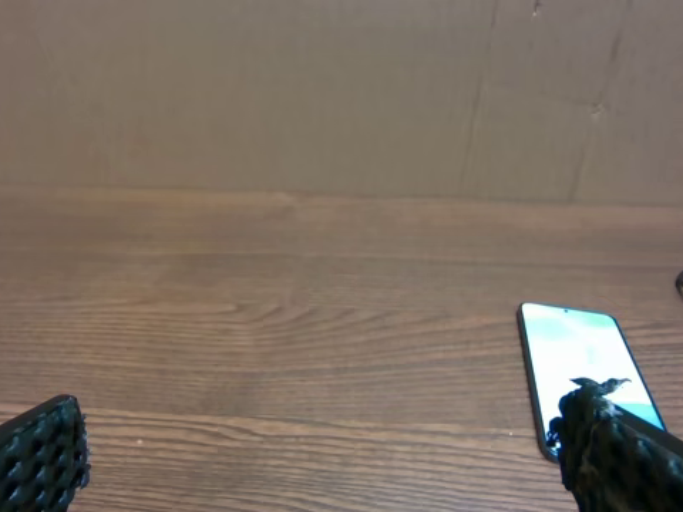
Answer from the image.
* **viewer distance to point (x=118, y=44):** 53.2 centimetres
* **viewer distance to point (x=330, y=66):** 54.8 centimetres
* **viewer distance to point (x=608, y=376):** 33.9 centimetres
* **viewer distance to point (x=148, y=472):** 25.8 centimetres
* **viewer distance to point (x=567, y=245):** 52.4 centimetres
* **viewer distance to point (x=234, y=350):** 35.1 centimetres
